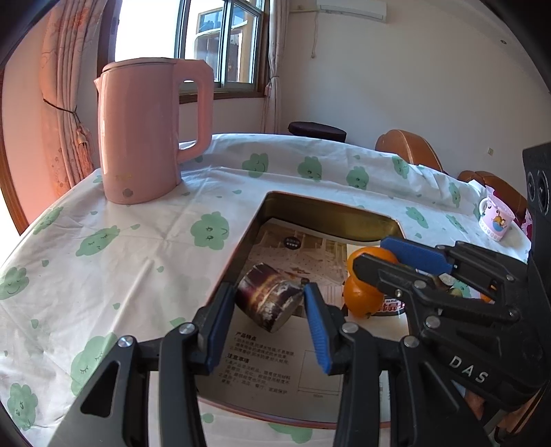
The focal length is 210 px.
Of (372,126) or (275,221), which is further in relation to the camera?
(372,126)

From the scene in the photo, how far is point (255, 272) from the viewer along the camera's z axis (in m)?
0.120

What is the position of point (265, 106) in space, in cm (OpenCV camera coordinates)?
(-4.7, -140.9, 199.9)

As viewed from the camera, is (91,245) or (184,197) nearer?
(91,245)

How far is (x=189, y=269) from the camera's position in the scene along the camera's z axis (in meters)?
0.186

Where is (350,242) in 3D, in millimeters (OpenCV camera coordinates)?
(94, 8, 234)

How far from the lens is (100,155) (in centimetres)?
22.4

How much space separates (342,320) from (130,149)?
31.0 cm

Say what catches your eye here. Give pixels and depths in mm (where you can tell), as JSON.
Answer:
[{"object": "cartoon mug", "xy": [496, 220]}, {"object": "metal tray", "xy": [310, 203], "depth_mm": 222}, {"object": "pink kettle", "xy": [141, 131], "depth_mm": 223}, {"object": "cloud-print tablecloth", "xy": [121, 275], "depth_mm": 167}]

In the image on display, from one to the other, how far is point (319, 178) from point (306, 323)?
268mm

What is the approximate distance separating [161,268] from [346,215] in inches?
7.82

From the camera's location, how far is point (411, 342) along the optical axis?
0.201ft

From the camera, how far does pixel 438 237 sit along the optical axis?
26.5cm

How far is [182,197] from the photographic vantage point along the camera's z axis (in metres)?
0.289

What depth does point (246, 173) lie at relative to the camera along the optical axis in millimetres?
339

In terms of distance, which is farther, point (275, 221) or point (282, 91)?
point (282, 91)

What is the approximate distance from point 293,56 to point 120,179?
257.5 centimetres

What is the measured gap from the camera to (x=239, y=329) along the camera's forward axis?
145 millimetres
